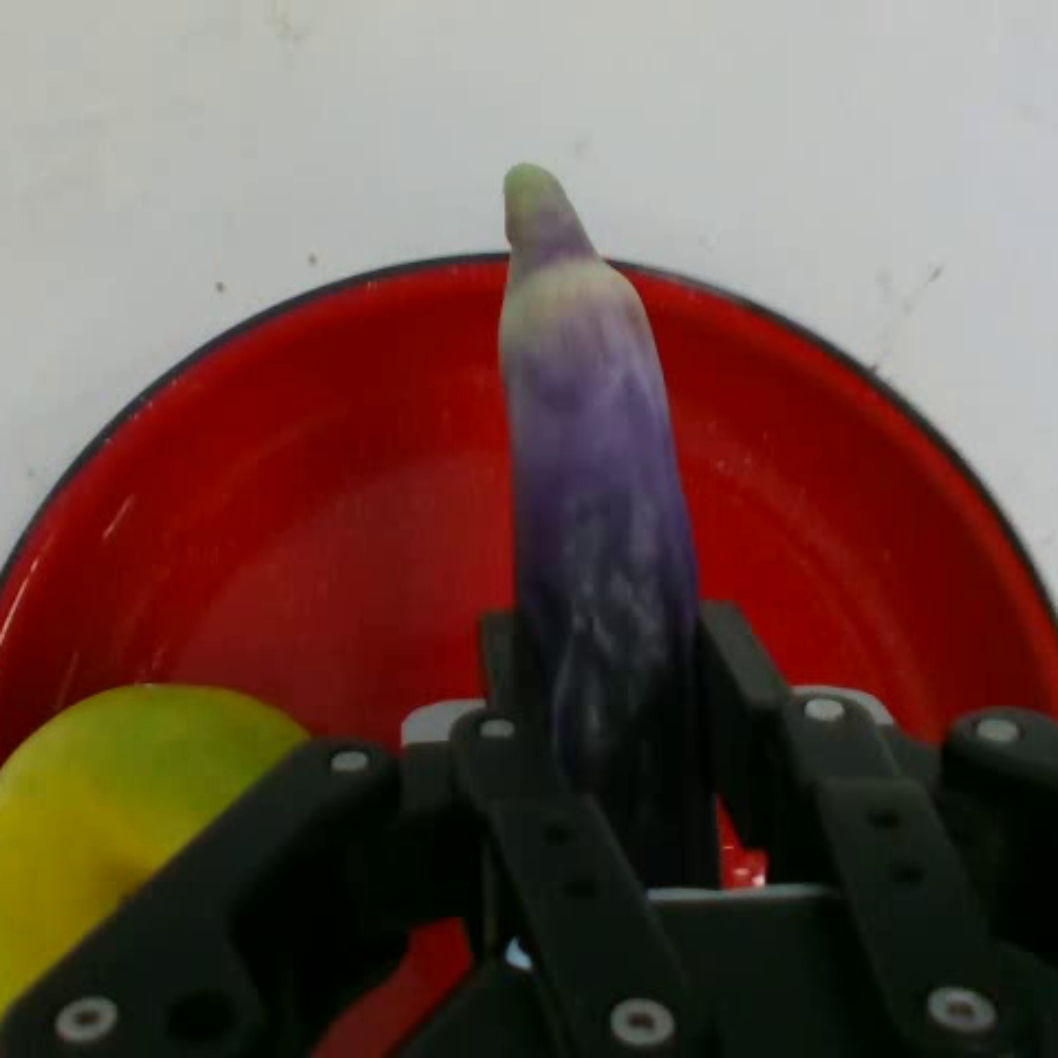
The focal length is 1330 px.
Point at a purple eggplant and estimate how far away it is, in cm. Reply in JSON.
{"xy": [596, 532], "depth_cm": 18.6}
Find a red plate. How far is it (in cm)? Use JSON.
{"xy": [292, 508], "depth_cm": 32.5}
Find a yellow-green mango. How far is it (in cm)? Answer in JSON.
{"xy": [102, 827], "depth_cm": 25.0}
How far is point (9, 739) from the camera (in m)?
0.300
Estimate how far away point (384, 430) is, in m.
0.325
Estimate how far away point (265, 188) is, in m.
0.356
